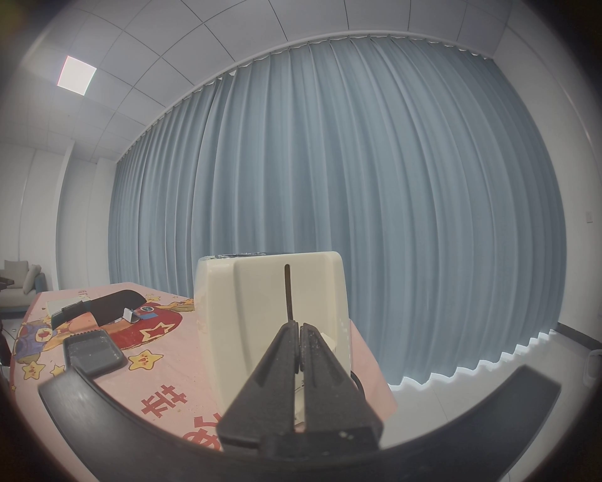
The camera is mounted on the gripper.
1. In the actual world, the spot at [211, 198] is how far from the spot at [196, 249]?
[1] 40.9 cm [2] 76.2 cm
1
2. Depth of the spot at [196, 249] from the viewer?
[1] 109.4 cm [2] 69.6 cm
1
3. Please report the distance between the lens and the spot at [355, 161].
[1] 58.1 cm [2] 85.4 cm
2
